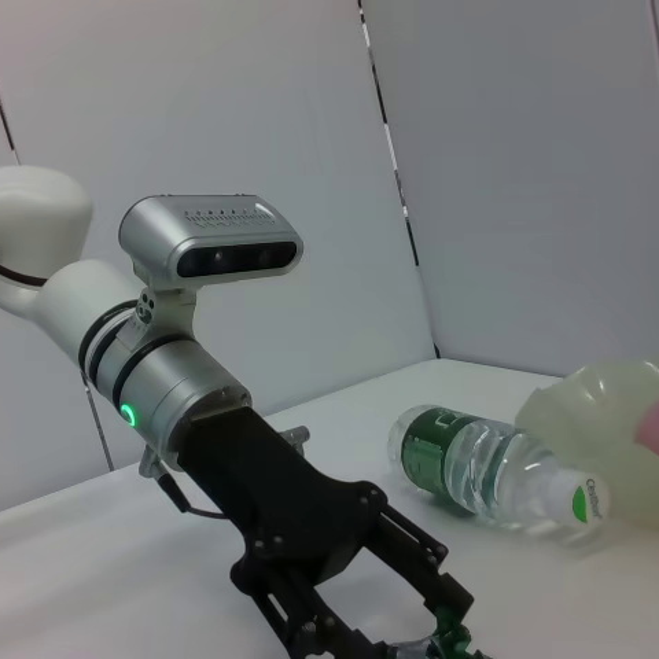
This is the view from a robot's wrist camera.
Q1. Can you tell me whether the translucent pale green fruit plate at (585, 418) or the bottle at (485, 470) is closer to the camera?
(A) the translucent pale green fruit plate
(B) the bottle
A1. B

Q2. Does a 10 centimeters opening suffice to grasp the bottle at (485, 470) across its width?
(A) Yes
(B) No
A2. A

